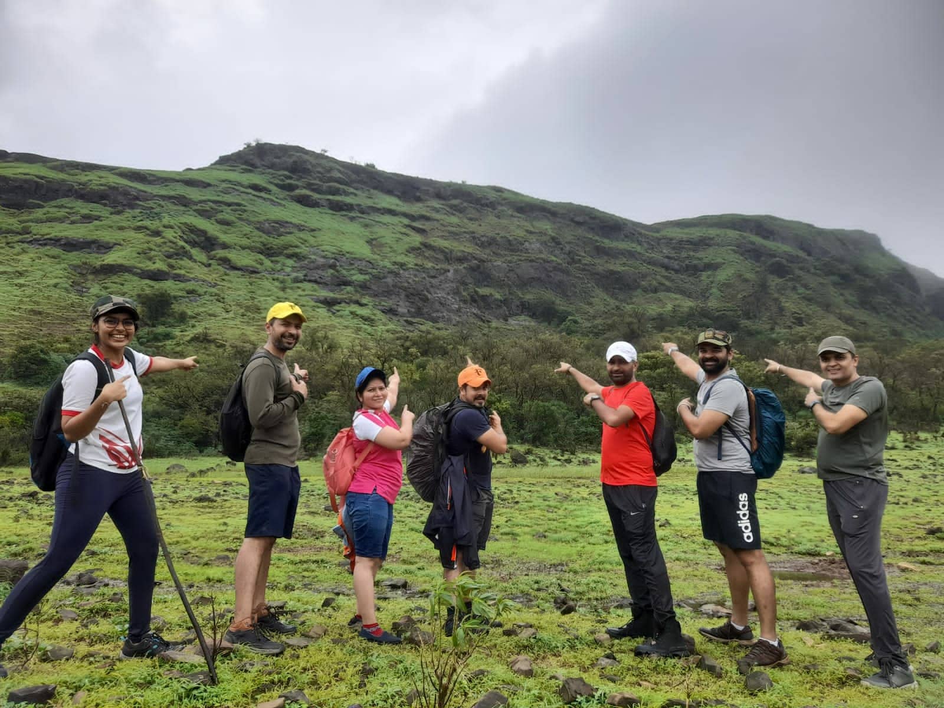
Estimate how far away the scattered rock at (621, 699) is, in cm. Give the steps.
Opposite edges: (605, 700), (640, 700)
Real size ≈ 23.0 cm
Size in the image = 640 − 605 = 35 px
Focal length ≈ 600 px
Distance = focal length × real size / size in the image = 600 × 23.0 / 35 = 394.3 cm
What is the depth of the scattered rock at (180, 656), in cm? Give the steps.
Opposite edges: (158, 656), (204, 660)
Real size ≈ 34.5 cm
Size in the image = √((204 − 158)² + (660 − 656)²) = 46 px
Distance = focal length × real size / size in the image = 600 × 34.5 / 46 = 450.0 cm
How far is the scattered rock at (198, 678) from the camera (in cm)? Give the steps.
Opposite edges: (180, 678), (214, 679)
Real size ≈ 22.8 cm
Size in the image = √((214 − 180)² + (679 − 678)²) = 34 px
Distance = focal length × real size / size in the image = 600 × 22.8 / 34 = 402.4 cm
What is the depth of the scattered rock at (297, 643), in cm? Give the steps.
Opposite edges: (284, 640), (313, 640)
Real size ≈ 24.7 cm
Size in the image = 313 − 284 = 29 px
Distance = focal length × real size / size in the image = 600 × 24.7 / 29 = 511.0 cm
